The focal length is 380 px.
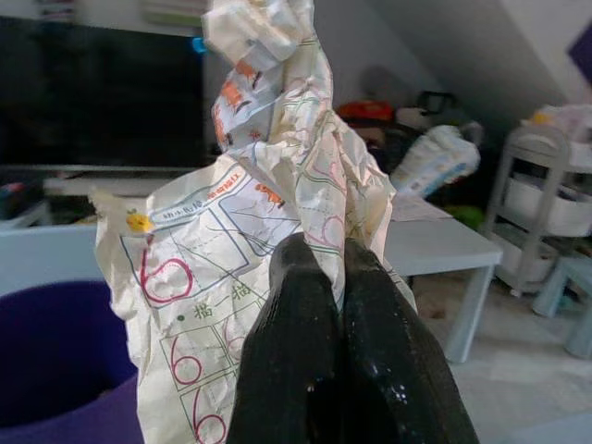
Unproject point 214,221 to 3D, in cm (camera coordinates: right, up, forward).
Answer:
(-3.2, -0.1, 14.2)

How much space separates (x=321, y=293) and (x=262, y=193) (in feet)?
0.255

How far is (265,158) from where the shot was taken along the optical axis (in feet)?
0.381

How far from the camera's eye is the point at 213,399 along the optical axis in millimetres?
104

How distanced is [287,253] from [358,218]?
0.040 m

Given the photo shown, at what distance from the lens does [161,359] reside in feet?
0.376

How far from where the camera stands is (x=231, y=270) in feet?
0.425

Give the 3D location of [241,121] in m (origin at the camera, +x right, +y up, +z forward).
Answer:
(-0.019, 0.033, 0.126)

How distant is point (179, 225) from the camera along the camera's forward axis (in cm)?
14.7

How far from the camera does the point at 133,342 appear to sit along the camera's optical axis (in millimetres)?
125

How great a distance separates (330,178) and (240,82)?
59mm

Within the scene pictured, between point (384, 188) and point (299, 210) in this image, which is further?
point (384, 188)

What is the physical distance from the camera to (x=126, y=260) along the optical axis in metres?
0.147

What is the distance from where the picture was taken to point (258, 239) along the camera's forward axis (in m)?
0.132

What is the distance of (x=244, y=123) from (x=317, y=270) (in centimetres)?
7.2

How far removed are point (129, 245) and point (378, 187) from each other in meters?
0.102

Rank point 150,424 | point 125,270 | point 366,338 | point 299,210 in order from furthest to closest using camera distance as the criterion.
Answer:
1. point 125,270
2. point 150,424
3. point 299,210
4. point 366,338

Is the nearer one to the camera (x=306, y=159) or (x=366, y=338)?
(x=366, y=338)

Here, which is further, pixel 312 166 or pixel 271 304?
pixel 312 166

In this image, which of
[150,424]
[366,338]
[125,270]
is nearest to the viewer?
[366,338]

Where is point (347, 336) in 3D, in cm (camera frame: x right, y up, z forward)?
(0.8, -2.0, 6.5)

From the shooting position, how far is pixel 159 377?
111 millimetres
